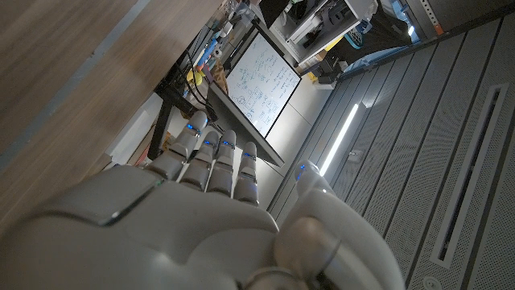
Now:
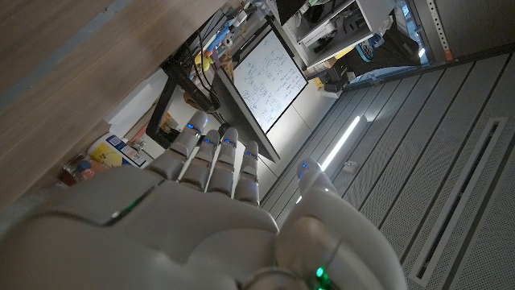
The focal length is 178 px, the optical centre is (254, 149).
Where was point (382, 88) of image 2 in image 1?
[376, 72]
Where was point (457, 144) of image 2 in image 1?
[460, 118]
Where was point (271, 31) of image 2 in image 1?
[258, 34]
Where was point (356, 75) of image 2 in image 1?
[348, 63]
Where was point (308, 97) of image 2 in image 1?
[304, 93]
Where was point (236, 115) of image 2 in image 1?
[233, 123]
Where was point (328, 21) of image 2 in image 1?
[314, 15]
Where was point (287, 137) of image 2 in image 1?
[288, 135]
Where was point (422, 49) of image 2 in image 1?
[411, 27]
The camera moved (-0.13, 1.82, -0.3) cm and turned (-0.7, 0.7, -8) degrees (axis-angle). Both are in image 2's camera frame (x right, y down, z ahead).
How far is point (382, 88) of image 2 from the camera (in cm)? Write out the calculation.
Same point in image 1: (376, 72)
Lens distortion: small, but non-square pixels can throw off triangulation
Estimated depth ≈ 246.2 cm
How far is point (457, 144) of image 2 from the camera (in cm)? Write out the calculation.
Same point in image 1: (460, 118)
Lens distortion: small
With the camera's turn undone = (460, 118) rotated by (0.7, -0.7, 8) degrees = (458, 145)
Parallax in x = 458 - 457 = 1 px, too small to triangulate
Estimated depth ≈ 139.2 cm
